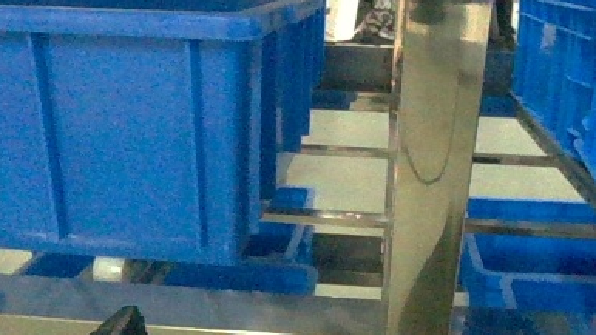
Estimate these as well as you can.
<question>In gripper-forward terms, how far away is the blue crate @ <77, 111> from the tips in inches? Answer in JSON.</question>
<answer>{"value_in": 11.9}</answer>
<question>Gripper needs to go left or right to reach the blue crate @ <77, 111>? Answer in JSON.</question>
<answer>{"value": "left"}</answer>
